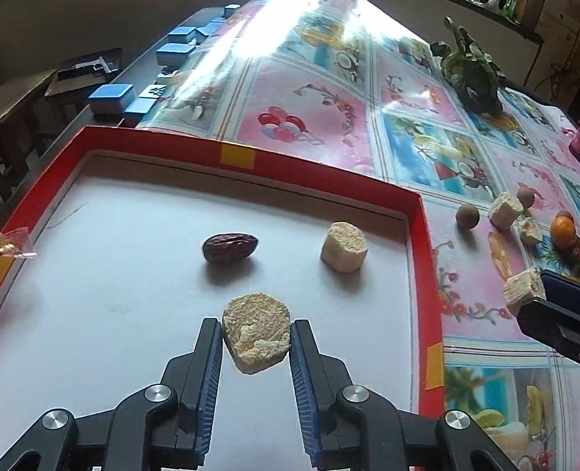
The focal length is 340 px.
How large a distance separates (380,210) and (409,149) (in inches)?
4.69

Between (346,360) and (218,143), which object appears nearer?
(346,360)

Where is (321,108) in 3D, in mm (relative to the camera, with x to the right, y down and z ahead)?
(34, -130, 332)

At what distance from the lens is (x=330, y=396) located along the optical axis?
0.257 ft

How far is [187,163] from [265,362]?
17.7 centimetres

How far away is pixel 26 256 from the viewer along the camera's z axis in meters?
0.154

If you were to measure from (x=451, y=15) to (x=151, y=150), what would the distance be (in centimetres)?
136.2

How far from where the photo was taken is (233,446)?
0.138 m

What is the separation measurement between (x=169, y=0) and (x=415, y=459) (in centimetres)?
144.3

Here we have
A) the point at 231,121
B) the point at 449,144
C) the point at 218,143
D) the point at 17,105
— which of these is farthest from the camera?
the point at 17,105

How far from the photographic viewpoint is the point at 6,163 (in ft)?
3.469

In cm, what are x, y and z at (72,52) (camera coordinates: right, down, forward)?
(-92.7, -83.2, 111.4)

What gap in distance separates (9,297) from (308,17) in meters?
0.462

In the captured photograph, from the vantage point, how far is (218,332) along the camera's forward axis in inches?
4.21

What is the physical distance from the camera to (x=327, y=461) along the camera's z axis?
0.065 m

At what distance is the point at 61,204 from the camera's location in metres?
0.204

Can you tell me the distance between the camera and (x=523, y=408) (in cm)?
17.4

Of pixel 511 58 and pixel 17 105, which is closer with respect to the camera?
pixel 17 105

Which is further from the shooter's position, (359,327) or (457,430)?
(359,327)

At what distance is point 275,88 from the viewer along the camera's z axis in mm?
319

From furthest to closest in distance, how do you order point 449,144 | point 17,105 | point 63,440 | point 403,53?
point 17,105, point 403,53, point 449,144, point 63,440

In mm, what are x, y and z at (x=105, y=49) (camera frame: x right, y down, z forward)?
(-760, -810, 1138)

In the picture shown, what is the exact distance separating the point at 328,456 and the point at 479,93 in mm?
546
